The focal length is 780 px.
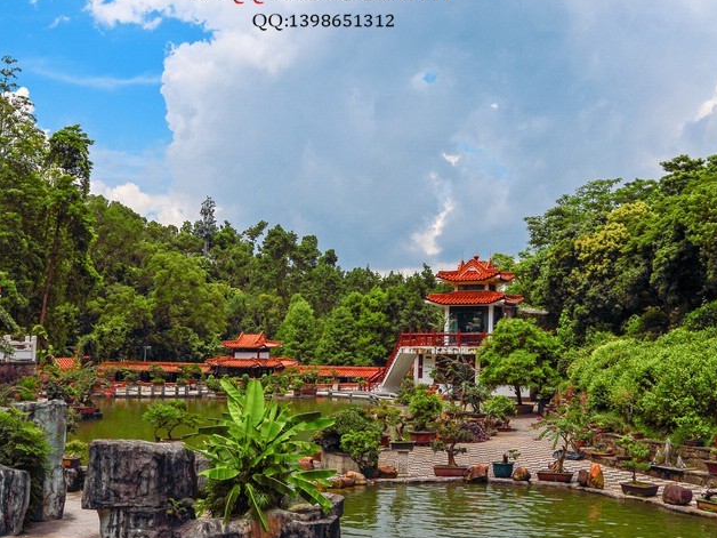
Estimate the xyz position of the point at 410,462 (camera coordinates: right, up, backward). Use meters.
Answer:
(1.42, -5.36, -21.78)

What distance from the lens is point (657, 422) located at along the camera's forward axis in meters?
22.2

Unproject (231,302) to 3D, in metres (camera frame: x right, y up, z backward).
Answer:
(-11.27, -2.92, -68.01)

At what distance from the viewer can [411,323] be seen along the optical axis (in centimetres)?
5684

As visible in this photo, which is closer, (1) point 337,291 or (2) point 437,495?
(2) point 437,495

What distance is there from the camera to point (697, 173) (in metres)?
40.7

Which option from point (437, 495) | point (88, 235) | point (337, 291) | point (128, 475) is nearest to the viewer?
point (128, 475)

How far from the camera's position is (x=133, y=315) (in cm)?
5400

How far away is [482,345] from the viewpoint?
39259mm

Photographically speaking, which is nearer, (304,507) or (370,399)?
(304,507)

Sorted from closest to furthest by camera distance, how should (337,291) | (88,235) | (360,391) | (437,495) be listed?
(437,495) → (88,235) → (360,391) → (337,291)

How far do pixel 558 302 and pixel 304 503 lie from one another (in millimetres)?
31173

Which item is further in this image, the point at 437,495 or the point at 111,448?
the point at 437,495

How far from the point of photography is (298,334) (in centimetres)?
6299

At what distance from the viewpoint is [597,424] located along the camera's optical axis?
79.1 ft

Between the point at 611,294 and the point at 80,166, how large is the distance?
26868 mm

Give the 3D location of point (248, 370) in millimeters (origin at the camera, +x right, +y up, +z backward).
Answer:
(-7639, -7015, -53366)

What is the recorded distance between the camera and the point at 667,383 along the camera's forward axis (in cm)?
2222

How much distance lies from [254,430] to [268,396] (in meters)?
34.7

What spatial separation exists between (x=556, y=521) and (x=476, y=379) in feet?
77.7

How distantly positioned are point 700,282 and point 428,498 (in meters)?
20.2

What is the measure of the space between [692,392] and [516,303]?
2318cm

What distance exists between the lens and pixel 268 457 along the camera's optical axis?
39.9 ft
